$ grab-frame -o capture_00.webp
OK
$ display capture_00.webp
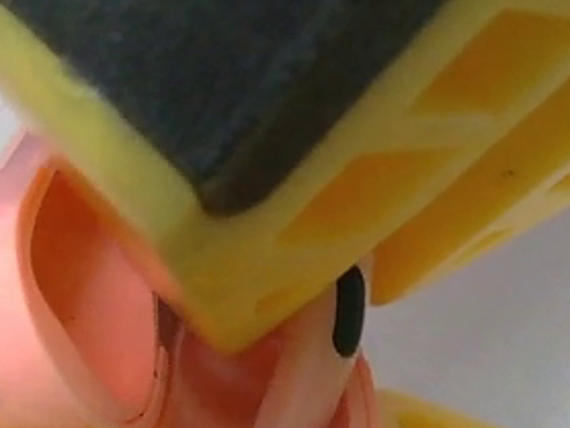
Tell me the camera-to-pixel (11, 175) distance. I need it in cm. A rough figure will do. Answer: 6
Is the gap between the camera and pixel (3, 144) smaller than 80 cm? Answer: Yes
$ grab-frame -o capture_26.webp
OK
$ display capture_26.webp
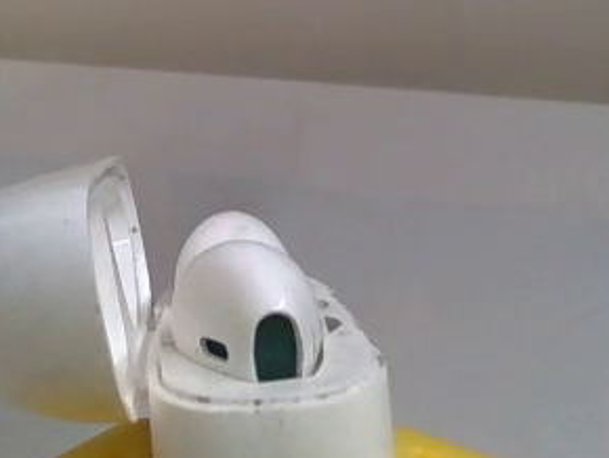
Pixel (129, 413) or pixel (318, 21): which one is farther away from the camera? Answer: pixel (318, 21)
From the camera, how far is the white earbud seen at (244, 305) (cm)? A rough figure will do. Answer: 7
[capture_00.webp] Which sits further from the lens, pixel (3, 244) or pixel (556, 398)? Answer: pixel (556, 398)
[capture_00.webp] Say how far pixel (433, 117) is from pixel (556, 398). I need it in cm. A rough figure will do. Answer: 17
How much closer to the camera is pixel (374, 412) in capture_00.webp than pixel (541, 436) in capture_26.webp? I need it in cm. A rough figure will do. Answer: 24
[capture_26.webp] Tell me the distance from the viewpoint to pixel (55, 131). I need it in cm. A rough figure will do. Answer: 56
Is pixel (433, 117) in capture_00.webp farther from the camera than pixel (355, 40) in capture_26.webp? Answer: No
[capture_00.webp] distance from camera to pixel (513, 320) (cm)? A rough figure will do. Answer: 22
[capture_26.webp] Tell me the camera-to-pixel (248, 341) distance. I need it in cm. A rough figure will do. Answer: 7
